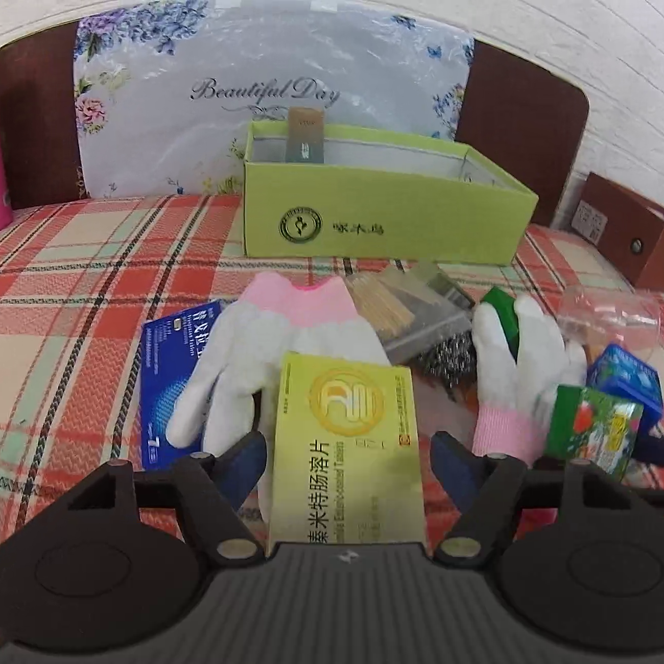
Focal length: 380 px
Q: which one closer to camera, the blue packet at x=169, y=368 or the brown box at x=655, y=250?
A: It looks like the blue packet is nearer.
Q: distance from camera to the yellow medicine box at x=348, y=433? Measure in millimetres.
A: Roughly 147mm.
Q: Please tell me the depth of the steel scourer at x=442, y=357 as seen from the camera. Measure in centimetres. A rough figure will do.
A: I'd estimate 23cm.
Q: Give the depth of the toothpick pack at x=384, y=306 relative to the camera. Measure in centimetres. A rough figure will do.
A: Approximately 25cm.
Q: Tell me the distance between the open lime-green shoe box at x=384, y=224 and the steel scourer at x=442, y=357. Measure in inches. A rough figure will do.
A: About 6in apart.
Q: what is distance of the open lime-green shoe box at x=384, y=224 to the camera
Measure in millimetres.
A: Maybe 319mm.
